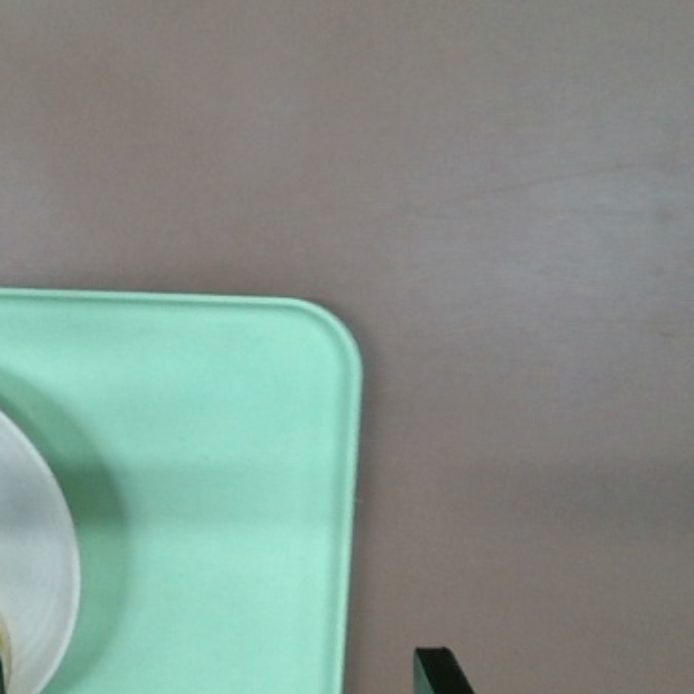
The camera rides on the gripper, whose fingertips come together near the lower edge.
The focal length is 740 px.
how far in front of the tool tip is the plate at [6, 547], along the approach
In m, please. A rough figure will do.
That'd be 0.20 metres.

How far sideways must you move the gripper to be aligned with the plate at [6, 547] in m? A rough figure will do.
Maybe 0.11 metres left.

